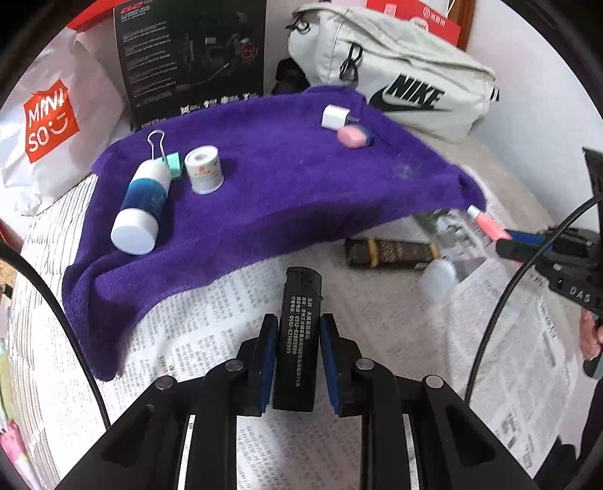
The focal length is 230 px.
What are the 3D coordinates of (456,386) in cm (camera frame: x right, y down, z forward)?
(10.5, 8.2, 11.0)

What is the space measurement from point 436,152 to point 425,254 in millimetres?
129

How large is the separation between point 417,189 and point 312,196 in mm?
86

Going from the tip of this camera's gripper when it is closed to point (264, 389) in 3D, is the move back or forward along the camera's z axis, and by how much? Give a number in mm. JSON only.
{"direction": "back", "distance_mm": 59}

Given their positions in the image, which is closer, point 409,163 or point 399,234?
point 399,234

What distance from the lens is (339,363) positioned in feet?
0.256

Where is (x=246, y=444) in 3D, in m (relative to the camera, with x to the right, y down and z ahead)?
(-0.027, 0.098, 0.093)

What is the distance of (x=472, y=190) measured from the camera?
18.3 cm

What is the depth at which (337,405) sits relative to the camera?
6.4 cm

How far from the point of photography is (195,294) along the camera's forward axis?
13.9 centimetres

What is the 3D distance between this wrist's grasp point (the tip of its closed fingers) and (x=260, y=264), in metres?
0.047

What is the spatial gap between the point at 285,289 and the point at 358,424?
0.088m

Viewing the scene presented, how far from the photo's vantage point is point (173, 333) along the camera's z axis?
0.409ft

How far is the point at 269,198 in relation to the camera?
0.593ft

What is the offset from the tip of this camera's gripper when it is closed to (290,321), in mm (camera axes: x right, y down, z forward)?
(-4, -5, -16)

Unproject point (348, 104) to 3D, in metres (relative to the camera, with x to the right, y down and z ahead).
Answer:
(0.070, -0.217, 0.261)

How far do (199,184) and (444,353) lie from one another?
22.5 centimetres

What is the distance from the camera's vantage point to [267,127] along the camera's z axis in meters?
0.248

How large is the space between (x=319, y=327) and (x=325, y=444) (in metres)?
0.067

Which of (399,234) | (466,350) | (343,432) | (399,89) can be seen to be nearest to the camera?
(343,432)

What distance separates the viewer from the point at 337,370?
75 millimetres

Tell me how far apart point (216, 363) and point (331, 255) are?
104mm

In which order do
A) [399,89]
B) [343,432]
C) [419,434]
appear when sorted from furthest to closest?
[399,89] → [343,432] → [419,434]

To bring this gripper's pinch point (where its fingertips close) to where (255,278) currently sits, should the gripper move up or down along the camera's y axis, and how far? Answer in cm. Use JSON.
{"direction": "up", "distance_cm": 2.4}

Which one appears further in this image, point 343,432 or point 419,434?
point 343,432

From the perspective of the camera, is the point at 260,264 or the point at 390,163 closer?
the point at 260,264

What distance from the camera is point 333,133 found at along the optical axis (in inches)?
9.81
